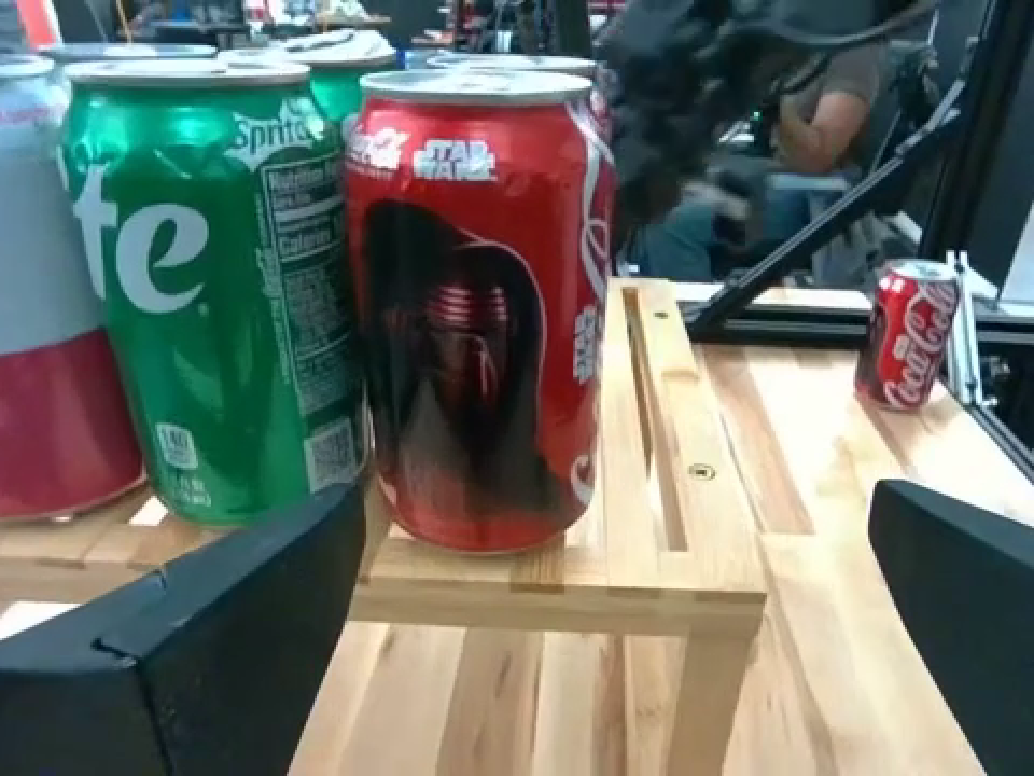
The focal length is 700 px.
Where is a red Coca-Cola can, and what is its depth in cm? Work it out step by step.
Position in the image: (916, 289)
Endpoints: (888, 408), (926, 262)
Size in the image = √((926 − 888)² + (408 − 262)²) = 151 px
Real size ≈ 12.9 cm
Depth = focal length × real size ÷ size in the image = 700 × 12.9 ÷ 151 = 59.8 cm
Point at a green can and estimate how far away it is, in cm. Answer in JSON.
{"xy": [199, 136], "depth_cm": 14.8}
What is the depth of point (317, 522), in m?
0.090
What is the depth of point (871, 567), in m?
0.446
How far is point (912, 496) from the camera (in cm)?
9.8
